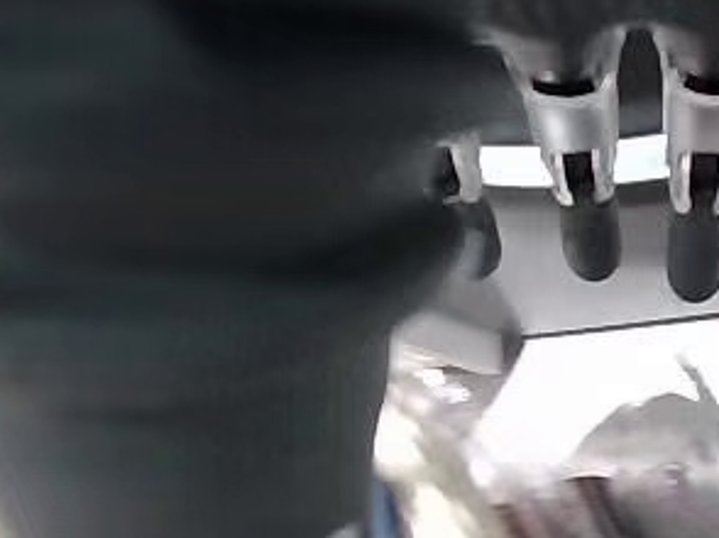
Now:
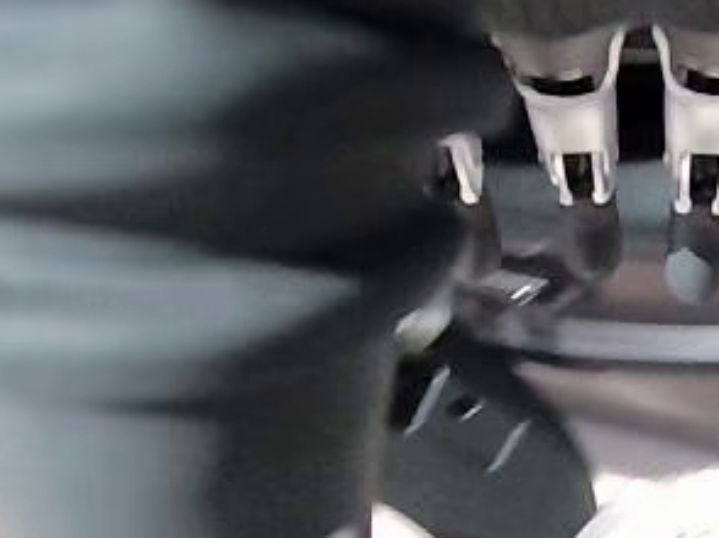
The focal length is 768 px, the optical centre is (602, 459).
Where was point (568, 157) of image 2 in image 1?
on the gripper
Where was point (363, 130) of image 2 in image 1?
on the gripper
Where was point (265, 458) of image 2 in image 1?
on the gripper
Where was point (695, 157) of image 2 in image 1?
on the gripper
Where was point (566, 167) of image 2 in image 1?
on the gripper
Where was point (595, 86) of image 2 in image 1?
on the gripper
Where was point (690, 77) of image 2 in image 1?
on the gripper
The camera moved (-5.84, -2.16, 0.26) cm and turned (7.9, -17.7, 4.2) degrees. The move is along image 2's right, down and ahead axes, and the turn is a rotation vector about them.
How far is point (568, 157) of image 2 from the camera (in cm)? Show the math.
Match in image 1: it moves with the camera, so can't triangulate
Estimated depth ~ 14.5 cm
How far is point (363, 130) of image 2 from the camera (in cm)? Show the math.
Match in image 1: it moves with the camera, so can't triangulate
Estimated depth ~ 5.2 cm
